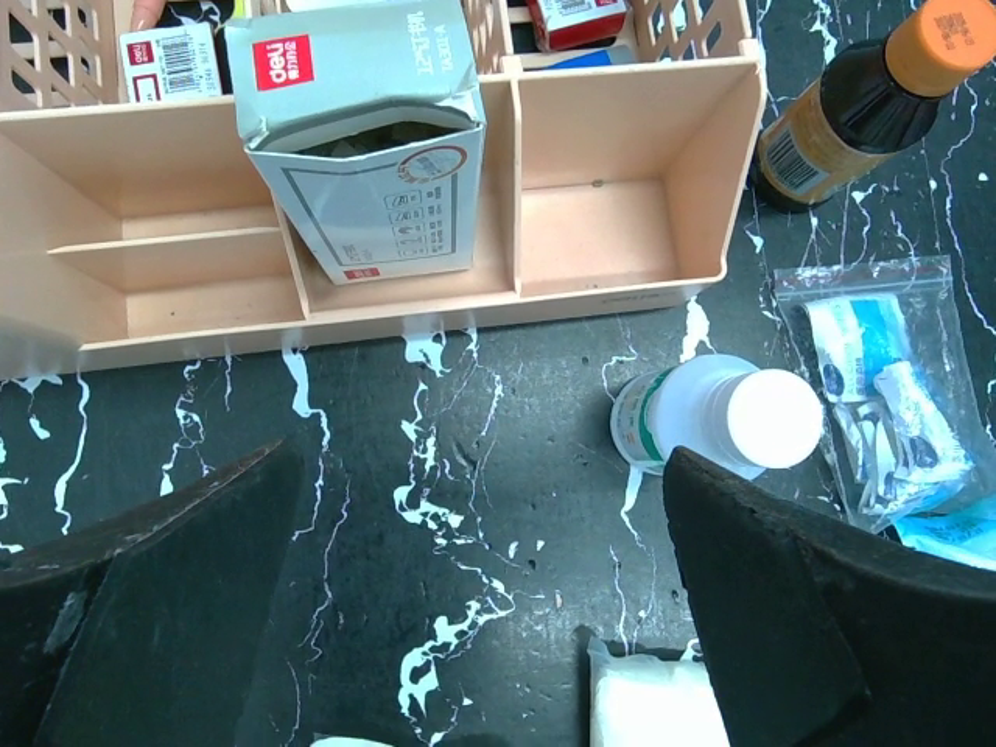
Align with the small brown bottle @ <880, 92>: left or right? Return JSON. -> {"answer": "right"}
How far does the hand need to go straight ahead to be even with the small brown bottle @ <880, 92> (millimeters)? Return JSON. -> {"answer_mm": 134}
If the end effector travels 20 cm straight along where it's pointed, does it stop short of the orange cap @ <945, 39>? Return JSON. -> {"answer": false}
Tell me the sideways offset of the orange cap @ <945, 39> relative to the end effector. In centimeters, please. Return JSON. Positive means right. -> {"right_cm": 14.8}
